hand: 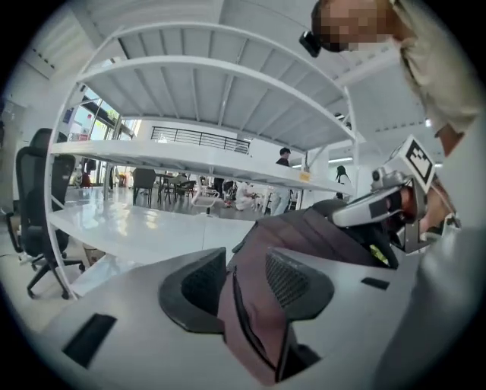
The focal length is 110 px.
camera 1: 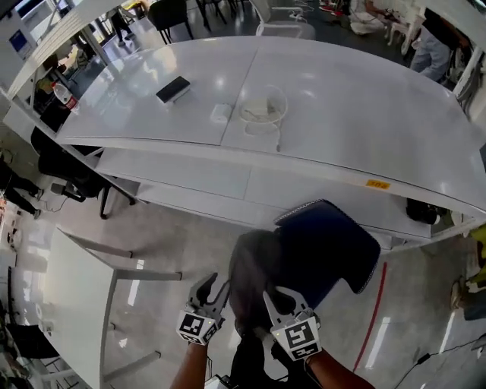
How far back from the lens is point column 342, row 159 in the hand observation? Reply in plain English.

146.1 inches from the camera.

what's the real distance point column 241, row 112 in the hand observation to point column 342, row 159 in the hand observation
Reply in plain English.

Approximately 197.2 inches.

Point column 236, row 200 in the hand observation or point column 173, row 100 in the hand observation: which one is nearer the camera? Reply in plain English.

Looks like point column 173, row 100 in the hand observation.

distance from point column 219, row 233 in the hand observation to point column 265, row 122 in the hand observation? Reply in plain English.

33.7 inches or so.

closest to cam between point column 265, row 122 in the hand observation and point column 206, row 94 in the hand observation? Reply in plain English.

Point column 206, row 94 in the hand observation, I think.

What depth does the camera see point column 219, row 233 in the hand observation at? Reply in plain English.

Estimated at 26.4 inches.

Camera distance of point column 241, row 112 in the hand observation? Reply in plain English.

It's about 27.8 inches away.

